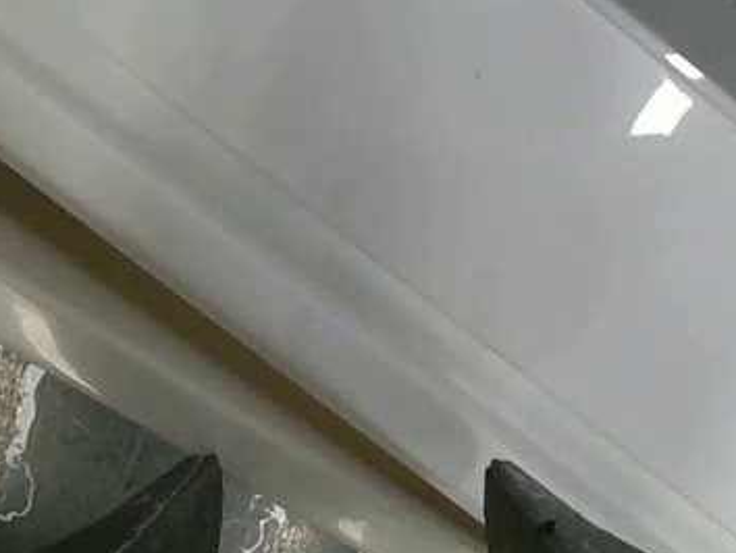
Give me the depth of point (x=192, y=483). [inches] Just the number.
4.9

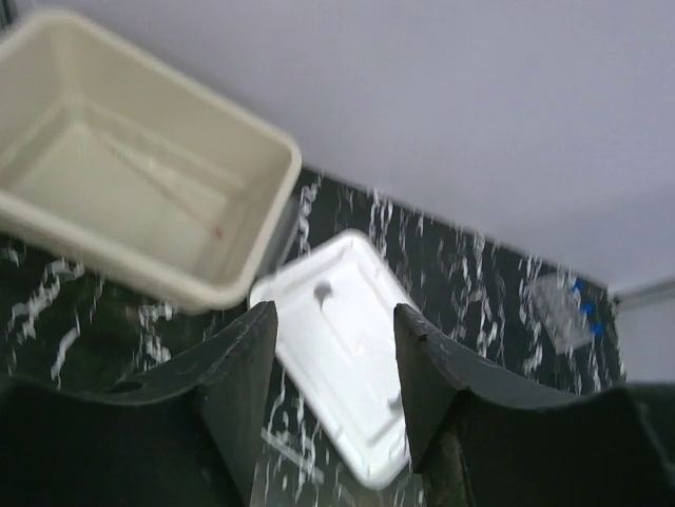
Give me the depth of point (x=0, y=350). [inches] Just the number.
15.7

